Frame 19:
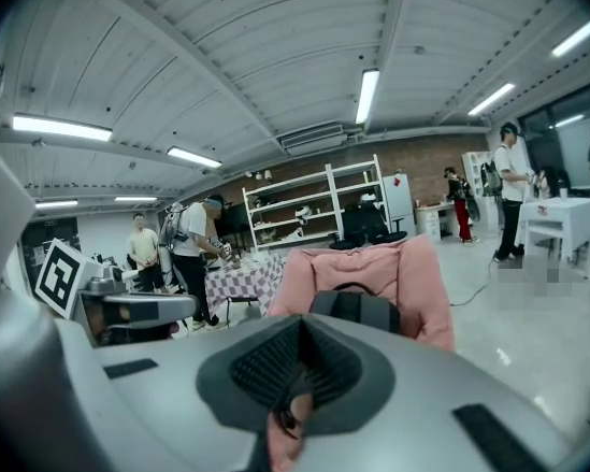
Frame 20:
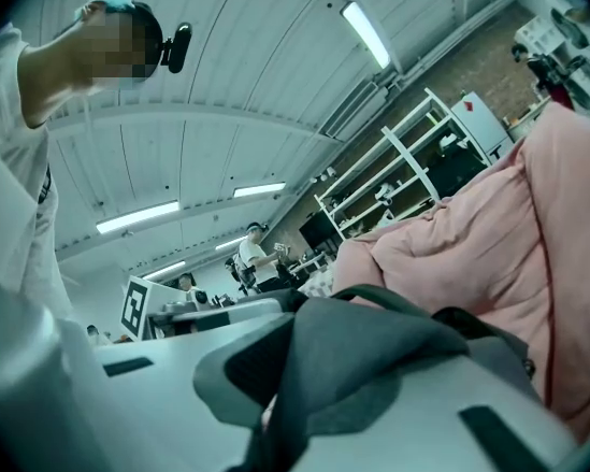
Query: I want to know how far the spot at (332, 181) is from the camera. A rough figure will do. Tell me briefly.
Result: Depth: 3.7 m.
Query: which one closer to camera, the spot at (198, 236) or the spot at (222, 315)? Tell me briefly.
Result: Looks like the spot at (222, 315).
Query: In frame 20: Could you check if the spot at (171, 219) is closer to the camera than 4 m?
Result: yes
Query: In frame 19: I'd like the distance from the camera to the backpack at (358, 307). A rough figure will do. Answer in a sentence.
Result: That's 0.4 m.
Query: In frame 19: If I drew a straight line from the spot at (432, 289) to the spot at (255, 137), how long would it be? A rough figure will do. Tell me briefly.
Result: 3.6 m
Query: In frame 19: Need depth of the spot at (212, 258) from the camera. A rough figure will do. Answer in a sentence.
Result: It's roughly 4.8 m from the lens.
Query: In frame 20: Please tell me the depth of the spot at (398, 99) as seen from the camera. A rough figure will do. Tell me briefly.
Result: About 2.3 m.
